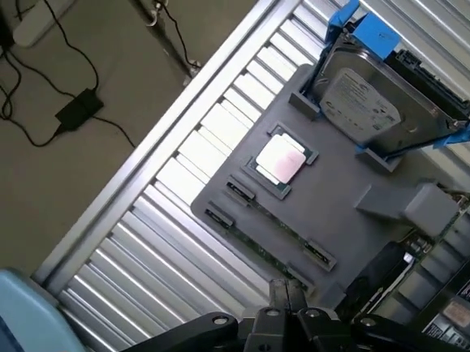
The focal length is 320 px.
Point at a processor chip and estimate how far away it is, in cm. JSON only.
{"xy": [280, 160], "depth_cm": 33.5}
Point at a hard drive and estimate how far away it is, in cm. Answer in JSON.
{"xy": [388, 105], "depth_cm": 23.0}
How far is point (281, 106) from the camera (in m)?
0.347
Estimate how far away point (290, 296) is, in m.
0.135
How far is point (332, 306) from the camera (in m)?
0.322
